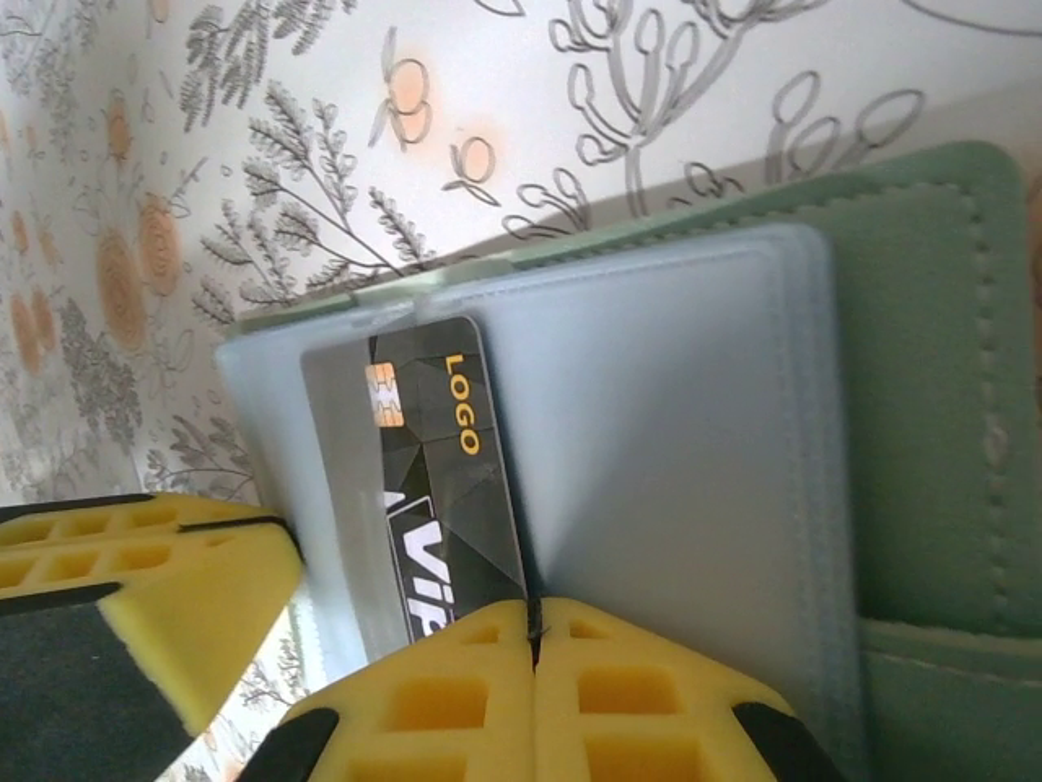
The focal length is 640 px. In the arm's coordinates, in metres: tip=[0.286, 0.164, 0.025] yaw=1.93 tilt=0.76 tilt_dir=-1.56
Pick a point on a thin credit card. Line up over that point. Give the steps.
Thin credit card: pixel (446, 496)
Where the gripper would land: (584, 599)
Gap right in the image ≈ -0.021 m
Gap up in the image ≈ 0.015 m
Image right, in the arm's axes = (cos(yaw), sin(yaw)) = (cos(1.93), sin(1.93)) = (-0.352, 0.936)
Image up, in the arm's axes = (-sin(yaw), cos(yaw)) = (-0.936, -0.352)
Move = gap right × image right + gap up × image up = -0.021 × (-0.352, 0.936) + 0.015 × (-0.936, -0.352) = (-0.007, -0.025) m
Target = tip + move = (0.286, 0.164) + (-0.007, -0.025) = (0.279, 0.139) m
Length of the move = √((-0.007)² + (-0.025)²) = 0.026 m
Already lined up (within 0.02 m)? 0.026 ≥ 0.02, so no
